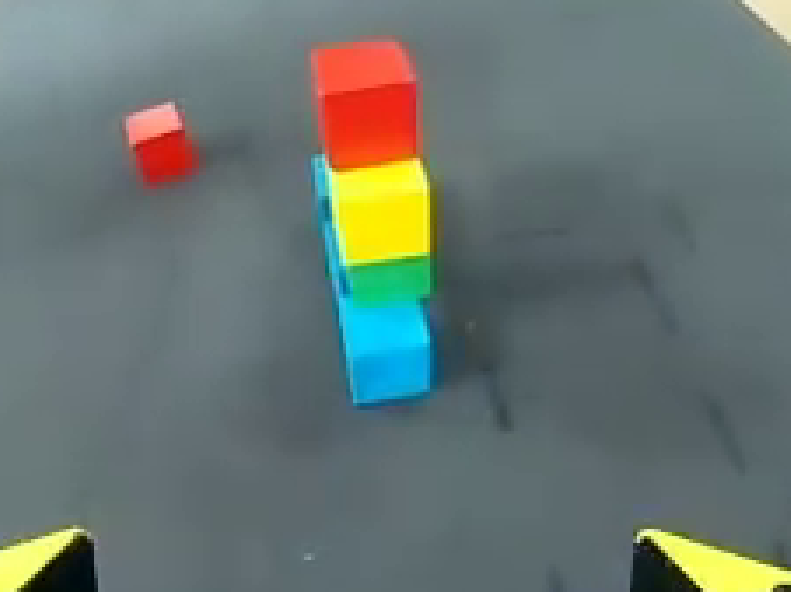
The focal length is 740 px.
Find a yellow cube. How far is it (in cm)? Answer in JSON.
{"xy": [379, 204], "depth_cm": 23.5}
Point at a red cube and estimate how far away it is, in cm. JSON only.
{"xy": [362, 82], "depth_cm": 22.1}
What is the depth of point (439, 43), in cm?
47.9
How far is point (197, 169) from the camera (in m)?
0.395
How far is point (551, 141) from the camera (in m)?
0.394
